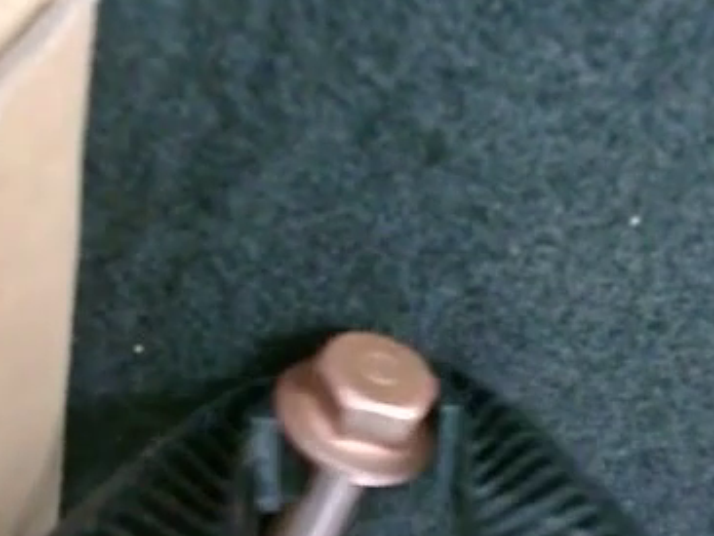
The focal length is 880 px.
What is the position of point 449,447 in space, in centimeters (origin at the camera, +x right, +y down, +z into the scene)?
(1.1, 2.2, 10.6)

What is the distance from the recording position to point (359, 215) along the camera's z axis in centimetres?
11.1

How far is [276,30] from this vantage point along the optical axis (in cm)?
9.9

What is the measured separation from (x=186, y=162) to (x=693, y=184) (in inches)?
2.49

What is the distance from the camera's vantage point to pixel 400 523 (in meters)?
0.136

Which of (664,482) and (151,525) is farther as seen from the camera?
(664,482)

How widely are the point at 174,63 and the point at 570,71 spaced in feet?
0.149

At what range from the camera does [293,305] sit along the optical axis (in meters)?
0.117

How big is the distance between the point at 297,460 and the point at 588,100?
0.188 ft

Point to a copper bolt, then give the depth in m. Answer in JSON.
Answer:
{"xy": [356, 398], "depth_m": 0.104}

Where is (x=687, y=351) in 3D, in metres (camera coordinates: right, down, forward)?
(0.047, 0.012, 0.123)

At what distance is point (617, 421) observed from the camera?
0.128 meters

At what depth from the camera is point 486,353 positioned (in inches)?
4.80

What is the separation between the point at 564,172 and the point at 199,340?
53mm

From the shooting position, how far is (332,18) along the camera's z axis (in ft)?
0.324

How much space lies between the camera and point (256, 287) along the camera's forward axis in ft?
0.377

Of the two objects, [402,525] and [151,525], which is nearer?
[151,525]
